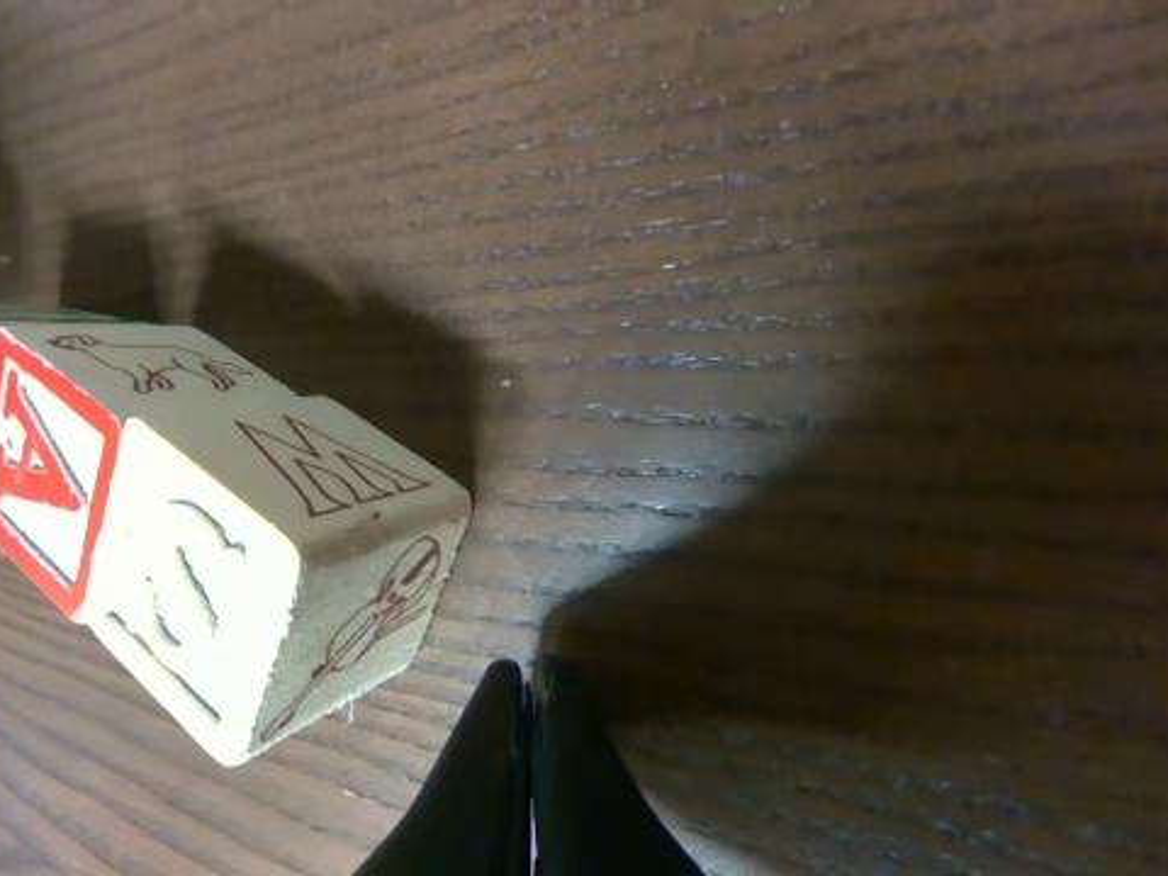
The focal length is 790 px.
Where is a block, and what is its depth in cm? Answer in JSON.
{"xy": [212, 512], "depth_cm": 8.3}
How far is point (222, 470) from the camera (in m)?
0.086
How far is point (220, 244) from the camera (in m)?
0.120
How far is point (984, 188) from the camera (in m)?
0.070
